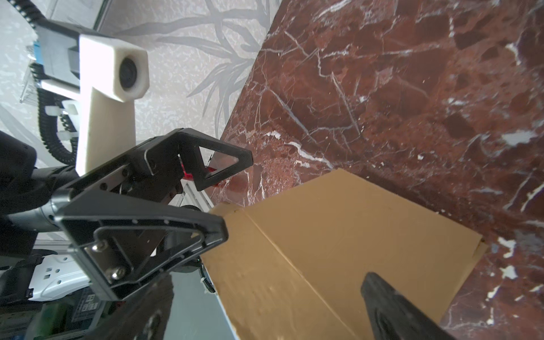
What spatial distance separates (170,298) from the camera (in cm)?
9.2

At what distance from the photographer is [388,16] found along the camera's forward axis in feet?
1.04

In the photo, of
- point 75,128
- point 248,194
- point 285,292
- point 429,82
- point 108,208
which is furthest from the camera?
point 248,194

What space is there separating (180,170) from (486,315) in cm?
33.0

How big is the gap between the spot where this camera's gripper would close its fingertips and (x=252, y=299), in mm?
36

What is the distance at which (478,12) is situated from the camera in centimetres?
23.9

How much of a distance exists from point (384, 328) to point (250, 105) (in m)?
0.52

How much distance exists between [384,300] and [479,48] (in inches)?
12.58

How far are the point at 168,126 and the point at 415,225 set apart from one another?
0.63 metres

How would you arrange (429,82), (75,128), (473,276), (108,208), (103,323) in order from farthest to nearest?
(429,82), (473,276), (75,128), (108,208), (103,323)

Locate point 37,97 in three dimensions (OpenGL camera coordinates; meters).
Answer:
(-0.159, 0.049, -0.134)

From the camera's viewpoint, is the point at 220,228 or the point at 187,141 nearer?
the point at 220,228

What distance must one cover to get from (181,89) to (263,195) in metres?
0.40

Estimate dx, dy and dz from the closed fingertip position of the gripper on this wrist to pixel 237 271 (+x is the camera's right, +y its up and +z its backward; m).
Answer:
(-0.018, -0.015, -0.040)

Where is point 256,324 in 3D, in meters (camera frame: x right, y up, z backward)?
(-0.005, -0.082, -0.109)

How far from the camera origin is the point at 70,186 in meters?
0.12

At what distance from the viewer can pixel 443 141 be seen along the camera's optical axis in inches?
9.15

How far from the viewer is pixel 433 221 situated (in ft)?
0.58

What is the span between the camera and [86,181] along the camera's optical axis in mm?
128

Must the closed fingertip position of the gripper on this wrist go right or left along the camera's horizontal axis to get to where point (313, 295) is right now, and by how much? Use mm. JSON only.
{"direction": "right", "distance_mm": 31}

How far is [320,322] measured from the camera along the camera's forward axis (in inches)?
4.16

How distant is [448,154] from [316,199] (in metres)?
0.17

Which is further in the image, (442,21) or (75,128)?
(442,21)

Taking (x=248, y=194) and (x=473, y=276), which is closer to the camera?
(x=473, y=276)

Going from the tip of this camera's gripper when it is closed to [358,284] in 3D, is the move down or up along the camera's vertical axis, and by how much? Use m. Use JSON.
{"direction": "down", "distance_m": 0.018}

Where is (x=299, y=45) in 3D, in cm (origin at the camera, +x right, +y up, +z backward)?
(8.2, 27.9, -45.2)

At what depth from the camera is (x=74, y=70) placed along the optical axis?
112 mm
